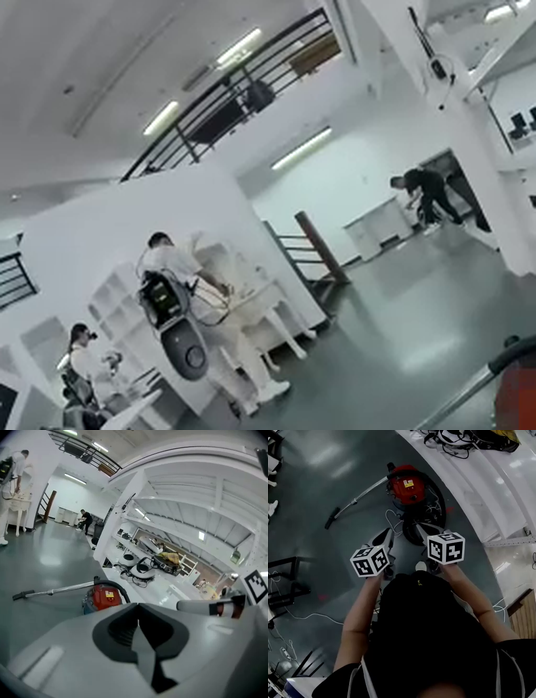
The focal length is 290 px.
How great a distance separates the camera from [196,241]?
3.233 meters

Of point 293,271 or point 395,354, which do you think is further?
point 293,271

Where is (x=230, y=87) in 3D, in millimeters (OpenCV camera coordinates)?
(-645, -1966, 4795)

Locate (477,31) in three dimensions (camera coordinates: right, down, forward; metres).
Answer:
(3.127, -3.407, 3.930)

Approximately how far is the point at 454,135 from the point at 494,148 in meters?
0.245

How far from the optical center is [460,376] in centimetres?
94.6

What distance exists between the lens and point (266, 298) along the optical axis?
269.6cm

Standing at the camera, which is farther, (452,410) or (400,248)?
(400,248)

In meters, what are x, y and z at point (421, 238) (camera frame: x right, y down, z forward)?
(2.189, 0.275, 3.813)

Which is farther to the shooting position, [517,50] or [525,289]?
[525,289]

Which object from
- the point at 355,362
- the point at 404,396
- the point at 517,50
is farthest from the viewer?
the point at 355,362

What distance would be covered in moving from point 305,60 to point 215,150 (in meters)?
1.856

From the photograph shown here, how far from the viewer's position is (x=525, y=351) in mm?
359

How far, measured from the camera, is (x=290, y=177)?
17.286 feet

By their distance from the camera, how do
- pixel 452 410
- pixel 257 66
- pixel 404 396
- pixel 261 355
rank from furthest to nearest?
pixel 257 66 → pixel 261 355 → pixel 404 396 → pixel 452 410

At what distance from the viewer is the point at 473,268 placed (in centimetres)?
188.6

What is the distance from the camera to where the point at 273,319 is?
257.2 cm

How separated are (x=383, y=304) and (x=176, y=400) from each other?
2672 millimetres

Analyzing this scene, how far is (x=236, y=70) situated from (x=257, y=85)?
0.441 m

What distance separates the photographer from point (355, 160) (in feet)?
16.298

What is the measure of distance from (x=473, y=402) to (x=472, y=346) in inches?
15.45

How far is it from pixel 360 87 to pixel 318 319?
362.6 centimetres

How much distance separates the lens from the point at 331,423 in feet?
4.294
